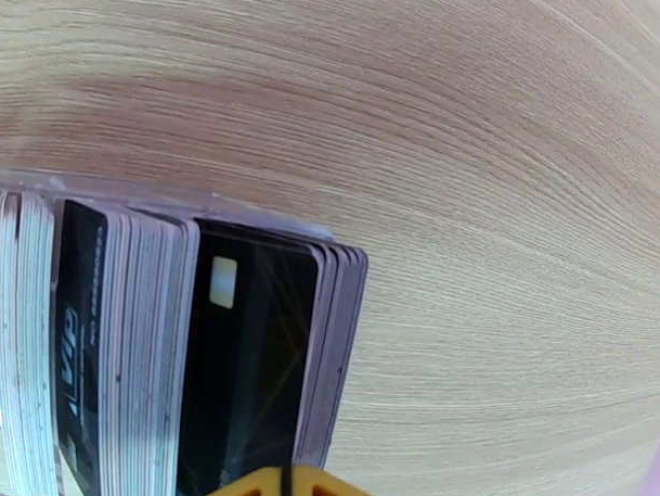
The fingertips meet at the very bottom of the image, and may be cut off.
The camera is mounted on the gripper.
Estimate the left/right move needed to align the gripper with the dark card at (78, 293). Tell me briefly.
Answer:
48 millimetres left or so.
Report the depth value at the dark card at (78, 293). Tell me briefly.
Answer:
I'd say 96 millimetres.
how far is the dark card at (78, 293) off the gripper line vertically in the hand cam
Tell me briefly.
Answer:
A correction of 34 millimetres up.
